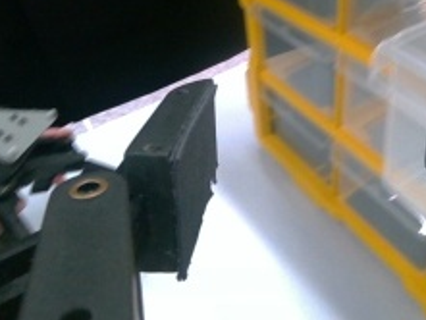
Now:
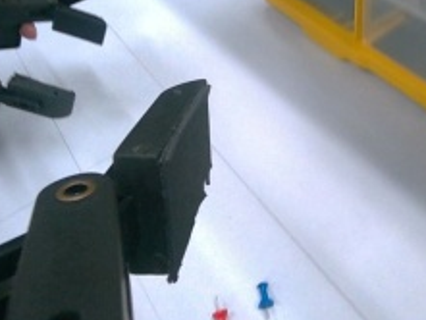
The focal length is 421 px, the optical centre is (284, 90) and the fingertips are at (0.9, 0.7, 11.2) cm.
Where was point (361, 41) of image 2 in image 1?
[337, 197]
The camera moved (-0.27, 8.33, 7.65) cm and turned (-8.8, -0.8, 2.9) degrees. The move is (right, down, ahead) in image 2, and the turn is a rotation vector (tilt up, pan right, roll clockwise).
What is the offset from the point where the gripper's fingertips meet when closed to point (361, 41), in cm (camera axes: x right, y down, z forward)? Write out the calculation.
In image 1: (337, 197)
Lens distortion: small
With the camera's turn undone = (337, 197) rotated by (8.8, 0.8, -2.9) degrees = (345, 128)
Disparity in y = 128 − 41 = 87 px
Pixels from centre = 128 − 90 = 38 px
Depth = (focal length × move down − pixels from centre × move ahead) ÷ disparity = (421 × 8.33 − 38 × 7.65) ÷ 87 = (3506.93 − 290.7) ÷ 87 = 3216.23 ÷ 87 = 37.0 cm
Right of the camera = (x − centre x) × depth ÷ focal length = (361 − 284) × 37.0 ÷ 421 = 6.8 cm
Down from the camera = (y − centre y) × depth ÷ focal length = (41 − 90) × 37.0 ÷ 421 = -4.3 cm
From the fingertips = (right, down, depth) − fingertips = (6.8, -4.3, 37.0) − (0.9, 0.7, 11.2) = (5.9, -5.0, 25.8) cm
Would the fingertips close on that exact spot? no
